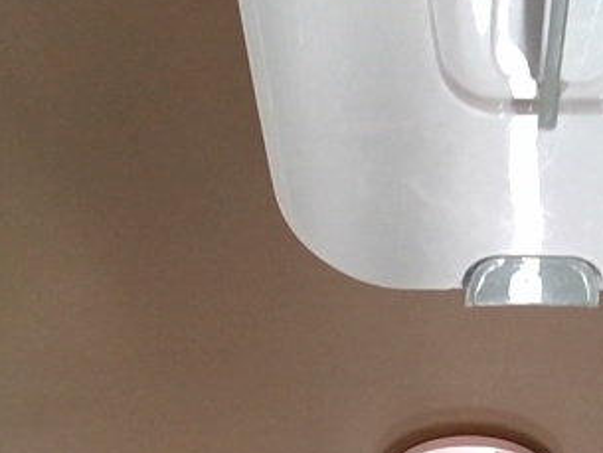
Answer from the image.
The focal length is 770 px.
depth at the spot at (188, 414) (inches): 27.8
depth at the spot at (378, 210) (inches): 13.5
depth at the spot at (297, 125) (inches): 12.7
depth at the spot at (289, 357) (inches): 25.2
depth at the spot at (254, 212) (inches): 21.7
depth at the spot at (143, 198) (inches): 21.9
